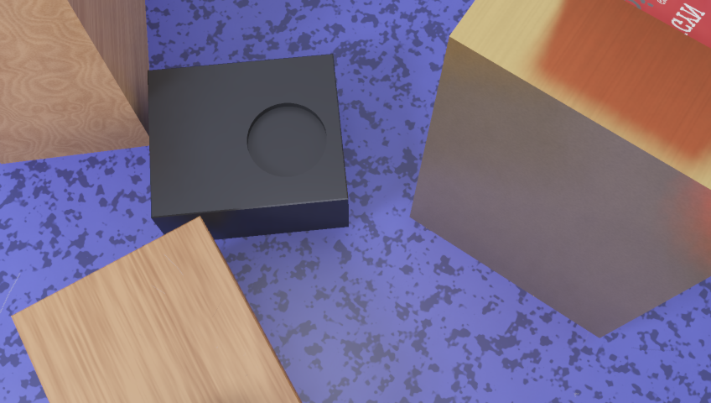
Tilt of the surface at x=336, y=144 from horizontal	0°
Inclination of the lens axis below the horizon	72°
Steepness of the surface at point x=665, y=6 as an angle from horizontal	77°
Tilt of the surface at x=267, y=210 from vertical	1°
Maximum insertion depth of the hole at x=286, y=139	4 millimetres
